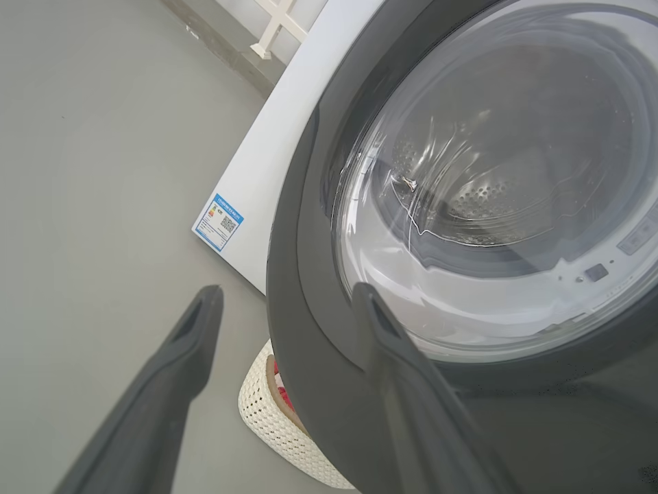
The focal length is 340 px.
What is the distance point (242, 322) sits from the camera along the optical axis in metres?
0.630

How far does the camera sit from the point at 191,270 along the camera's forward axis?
0.623 m

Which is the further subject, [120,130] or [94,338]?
[120,130]

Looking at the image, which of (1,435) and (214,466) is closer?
(1,435)

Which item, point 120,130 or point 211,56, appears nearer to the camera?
point 120,130

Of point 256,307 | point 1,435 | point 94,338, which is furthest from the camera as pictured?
point 256,307

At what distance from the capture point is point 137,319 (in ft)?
1.663

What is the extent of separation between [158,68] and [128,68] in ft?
0.326

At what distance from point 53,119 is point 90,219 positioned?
26.2cm

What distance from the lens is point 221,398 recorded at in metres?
0.523

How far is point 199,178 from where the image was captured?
776mm

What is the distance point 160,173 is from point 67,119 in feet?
0.708

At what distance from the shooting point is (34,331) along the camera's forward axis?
407 millimetres

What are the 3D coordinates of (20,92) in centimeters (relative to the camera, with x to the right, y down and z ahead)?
(-63.5, -31.9, 58.8)

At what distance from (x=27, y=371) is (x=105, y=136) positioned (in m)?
0.507

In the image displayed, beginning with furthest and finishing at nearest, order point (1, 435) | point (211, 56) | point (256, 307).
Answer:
point (211, 56) → point (256, 307) → point (1, 435)

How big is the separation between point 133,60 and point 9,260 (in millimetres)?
712

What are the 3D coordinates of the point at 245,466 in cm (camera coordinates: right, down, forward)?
(-12.5, 32.8, 48.9)

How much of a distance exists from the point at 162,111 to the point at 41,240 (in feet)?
1.651

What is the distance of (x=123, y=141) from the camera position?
689mm

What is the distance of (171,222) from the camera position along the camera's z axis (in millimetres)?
656

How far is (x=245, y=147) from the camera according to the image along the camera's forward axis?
526 millimetres

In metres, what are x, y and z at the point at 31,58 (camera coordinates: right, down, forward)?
(-0.673, -0.431, 0.647)
